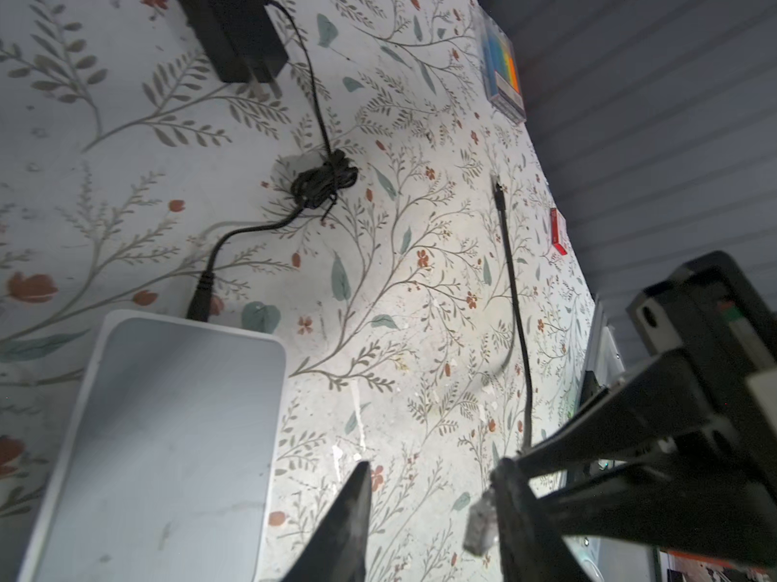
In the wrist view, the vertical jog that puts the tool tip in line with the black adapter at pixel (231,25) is 12.7 cm up.
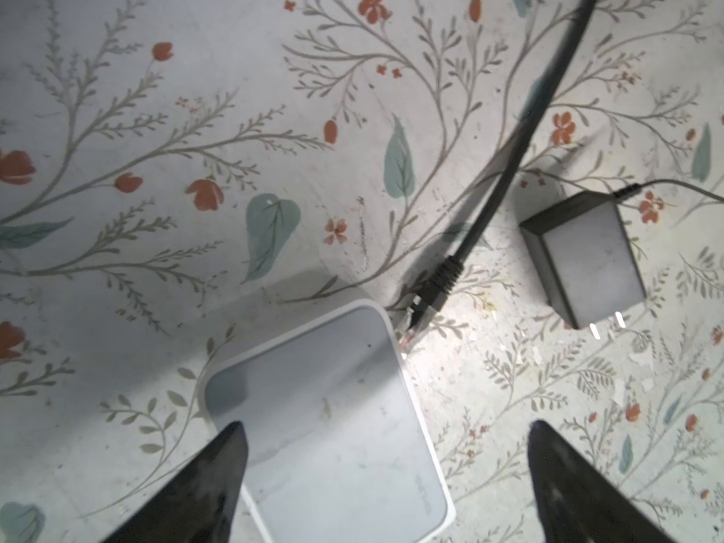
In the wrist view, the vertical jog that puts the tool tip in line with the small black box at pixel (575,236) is 3.1 cm up.
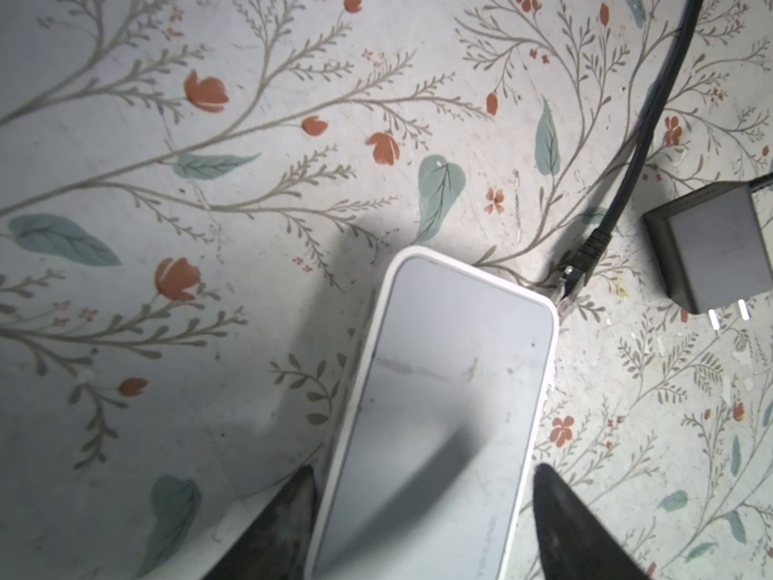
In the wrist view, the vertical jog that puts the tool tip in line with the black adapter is 4.0 cm up.
